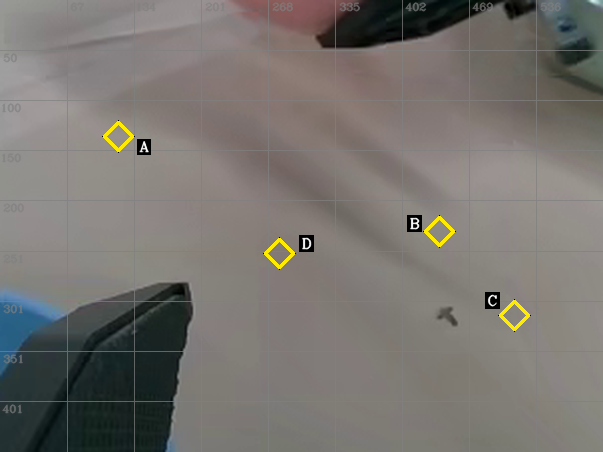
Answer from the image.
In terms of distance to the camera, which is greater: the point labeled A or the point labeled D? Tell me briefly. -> It would be the point labeled A.
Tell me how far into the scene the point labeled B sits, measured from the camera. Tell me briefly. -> The point labeled B sits about 0.290 m away.
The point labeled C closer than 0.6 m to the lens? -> yes
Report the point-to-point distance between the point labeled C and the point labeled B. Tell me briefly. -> That's roughly 0.046 m.
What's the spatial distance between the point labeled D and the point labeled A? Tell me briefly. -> They're about 0.094 m apart.
